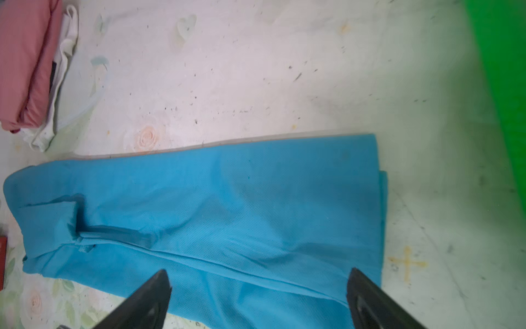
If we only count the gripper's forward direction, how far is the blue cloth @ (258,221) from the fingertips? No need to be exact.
~8 cm
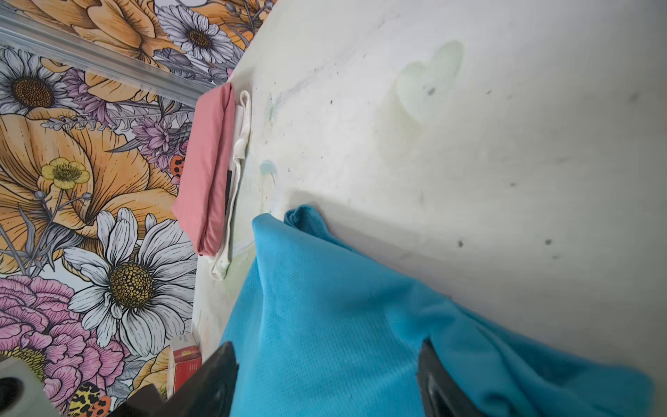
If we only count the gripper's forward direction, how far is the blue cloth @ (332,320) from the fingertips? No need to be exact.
~3 cm
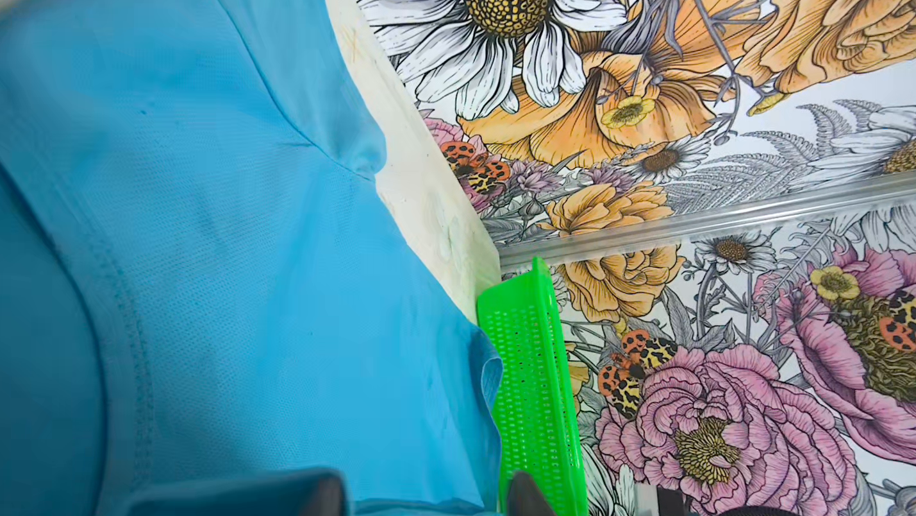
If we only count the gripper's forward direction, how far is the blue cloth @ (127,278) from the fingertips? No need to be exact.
~6 cm
